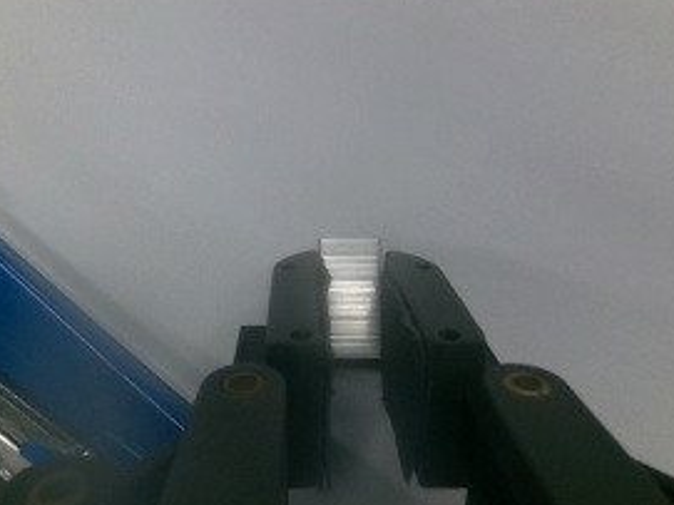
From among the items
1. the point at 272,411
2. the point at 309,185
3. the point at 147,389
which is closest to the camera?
the point at 272,411

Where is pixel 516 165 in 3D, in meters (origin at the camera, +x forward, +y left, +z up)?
(0.121, -0.039, 0.019)

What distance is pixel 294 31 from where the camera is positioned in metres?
0.129

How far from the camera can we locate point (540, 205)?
0.119m

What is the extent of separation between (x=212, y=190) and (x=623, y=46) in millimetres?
99

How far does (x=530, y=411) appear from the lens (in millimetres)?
62

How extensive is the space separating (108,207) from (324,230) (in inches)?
1.91

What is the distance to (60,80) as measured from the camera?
12.5 cm

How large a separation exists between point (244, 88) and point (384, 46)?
0.034m

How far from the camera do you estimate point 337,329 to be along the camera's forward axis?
92 millimetres

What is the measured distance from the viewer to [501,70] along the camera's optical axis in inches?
4.99

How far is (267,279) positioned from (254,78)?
4.8cm

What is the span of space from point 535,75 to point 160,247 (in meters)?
0.093

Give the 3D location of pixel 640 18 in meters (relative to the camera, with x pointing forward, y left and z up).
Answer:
(0.130, -0.070, 0.054)

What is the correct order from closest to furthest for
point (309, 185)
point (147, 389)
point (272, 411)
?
point (272, 411) → point (147, 389) → point (309, 185)

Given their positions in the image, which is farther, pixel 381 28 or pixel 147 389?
pixel 381 28

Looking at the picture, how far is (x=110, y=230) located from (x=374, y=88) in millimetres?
67

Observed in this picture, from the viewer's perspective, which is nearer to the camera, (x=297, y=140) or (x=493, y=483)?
(x=493, y=483)

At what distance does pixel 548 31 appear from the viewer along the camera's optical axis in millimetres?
129

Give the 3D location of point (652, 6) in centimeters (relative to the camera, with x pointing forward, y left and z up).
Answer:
(13.1, -7.3, 5.7)

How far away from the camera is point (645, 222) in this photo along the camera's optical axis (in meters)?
0.118

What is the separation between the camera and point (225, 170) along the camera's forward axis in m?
0.120
